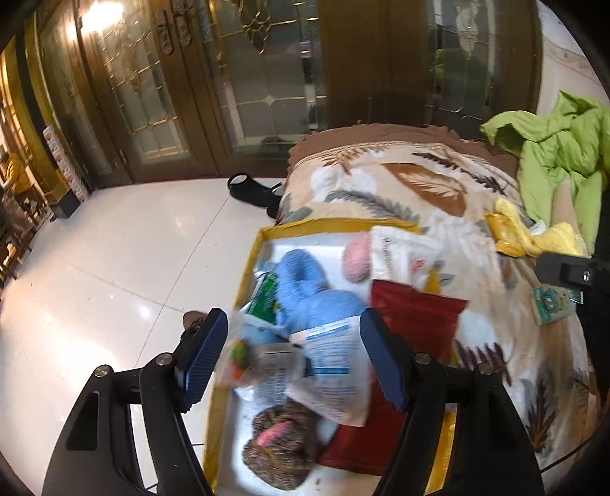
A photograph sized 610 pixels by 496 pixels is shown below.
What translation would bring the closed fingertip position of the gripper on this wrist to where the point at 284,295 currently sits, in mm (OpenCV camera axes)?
(-8, 5, 73)

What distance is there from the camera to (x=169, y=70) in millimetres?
787

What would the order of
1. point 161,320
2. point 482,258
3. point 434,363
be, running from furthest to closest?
1. point 161,320
2. point 482,258
3. point 434,363

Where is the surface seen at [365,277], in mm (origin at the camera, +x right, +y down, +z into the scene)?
(71, 27, 225)

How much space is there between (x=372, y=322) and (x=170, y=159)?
1522 mm

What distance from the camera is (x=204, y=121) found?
39.86 inches

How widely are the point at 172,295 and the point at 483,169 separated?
1003 mm

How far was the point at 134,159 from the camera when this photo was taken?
129.9cm

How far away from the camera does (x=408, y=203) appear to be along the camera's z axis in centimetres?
31.1

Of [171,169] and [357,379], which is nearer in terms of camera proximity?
[357,379]

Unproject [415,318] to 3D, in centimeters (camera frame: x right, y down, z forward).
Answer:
(9.4, 5.3, 15.8)

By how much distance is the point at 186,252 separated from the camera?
909 mm

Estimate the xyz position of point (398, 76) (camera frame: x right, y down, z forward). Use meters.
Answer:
(0.402, -0.667, 0.656)

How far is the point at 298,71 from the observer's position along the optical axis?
75.5 centimetres

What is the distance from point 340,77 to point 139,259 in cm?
116.4

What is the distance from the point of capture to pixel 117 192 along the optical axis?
4.802 feet

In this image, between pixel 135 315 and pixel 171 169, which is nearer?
pixel 135 315

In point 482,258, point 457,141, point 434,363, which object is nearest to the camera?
point 434,363

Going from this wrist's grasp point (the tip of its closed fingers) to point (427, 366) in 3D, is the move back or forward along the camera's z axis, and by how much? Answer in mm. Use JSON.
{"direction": "back", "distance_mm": 65}

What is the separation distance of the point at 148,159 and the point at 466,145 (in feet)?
5.525

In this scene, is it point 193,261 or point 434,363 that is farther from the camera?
point 193,261

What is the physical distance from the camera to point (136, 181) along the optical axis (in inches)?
57.05

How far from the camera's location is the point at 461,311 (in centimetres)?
15.1

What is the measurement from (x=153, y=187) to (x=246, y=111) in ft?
2.847

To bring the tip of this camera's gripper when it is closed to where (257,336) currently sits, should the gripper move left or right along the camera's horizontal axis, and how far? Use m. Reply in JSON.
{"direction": "left", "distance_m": 0.030}

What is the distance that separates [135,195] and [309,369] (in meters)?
1.701

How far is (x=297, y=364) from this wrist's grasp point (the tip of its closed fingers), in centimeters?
6.2
